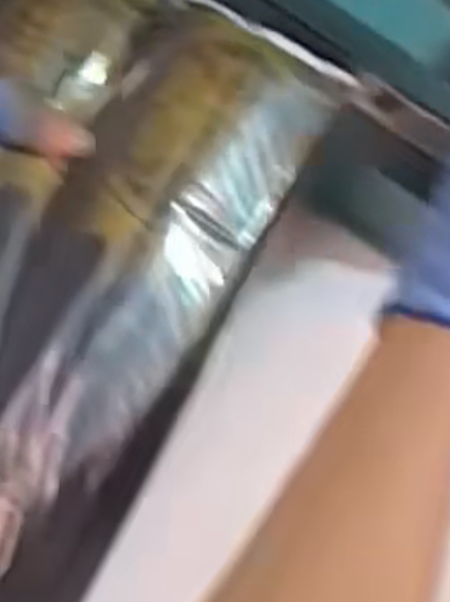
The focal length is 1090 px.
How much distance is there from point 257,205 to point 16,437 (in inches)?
5.23

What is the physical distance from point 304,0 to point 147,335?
0.151 m

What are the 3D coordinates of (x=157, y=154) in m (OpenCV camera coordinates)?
(-0.026, -0.056, 0.426)

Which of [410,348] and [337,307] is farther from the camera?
[337,307]

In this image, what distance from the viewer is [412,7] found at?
44.5 centimetres

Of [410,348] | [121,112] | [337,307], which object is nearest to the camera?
[410,348]

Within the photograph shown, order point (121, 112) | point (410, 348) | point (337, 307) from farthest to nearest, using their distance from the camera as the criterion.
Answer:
point (337, 307), point (121, 112), point (410, 348)

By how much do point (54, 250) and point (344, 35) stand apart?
0.488 feet

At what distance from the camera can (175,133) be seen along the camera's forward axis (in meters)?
0.428

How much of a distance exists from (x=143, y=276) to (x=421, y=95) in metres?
0.140

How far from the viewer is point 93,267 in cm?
41.2

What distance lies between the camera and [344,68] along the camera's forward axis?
1.511 ft

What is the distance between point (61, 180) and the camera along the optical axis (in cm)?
42.3

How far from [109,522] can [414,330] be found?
13.9 cm

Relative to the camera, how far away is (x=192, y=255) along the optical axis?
1.411 ft

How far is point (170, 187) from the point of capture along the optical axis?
42.3 centimetres

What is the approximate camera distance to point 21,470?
15.67 inches

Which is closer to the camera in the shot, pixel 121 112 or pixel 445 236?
pixel 445 236

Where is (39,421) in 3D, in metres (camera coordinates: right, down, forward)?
(-0.070, 0.045, 0.401)

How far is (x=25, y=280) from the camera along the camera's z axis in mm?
407

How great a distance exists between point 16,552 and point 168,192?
0.489 feet

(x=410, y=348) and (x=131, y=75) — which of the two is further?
(x=131, y=75)

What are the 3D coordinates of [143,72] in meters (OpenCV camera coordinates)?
(-0.033, -0.090, 0.437)
